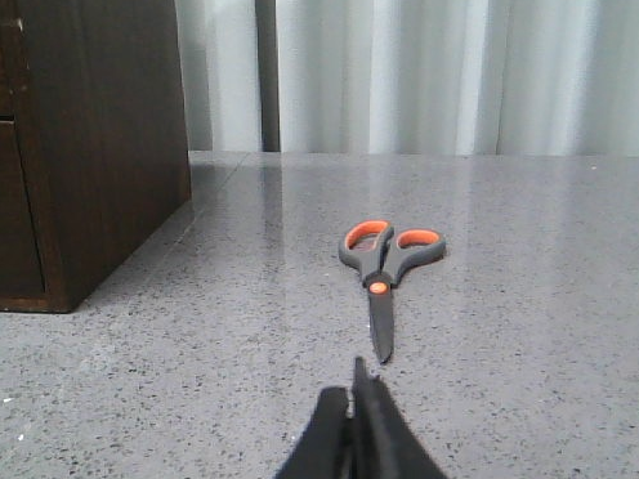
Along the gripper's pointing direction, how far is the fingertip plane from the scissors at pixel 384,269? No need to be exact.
Something like 302 millimeters.
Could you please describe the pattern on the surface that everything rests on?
It has a fine speckled pattern in shades of grey.
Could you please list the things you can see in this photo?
I can see a pair of scissors, a speckled surface, a dark brown wooden object, a pale ridged backdrop and part of a dark gripper.
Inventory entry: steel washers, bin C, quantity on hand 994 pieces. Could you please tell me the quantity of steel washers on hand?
994 pieces
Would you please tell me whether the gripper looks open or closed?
It looks closed.
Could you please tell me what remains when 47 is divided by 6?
The remainder is 5, because 6 times 7 is 42.
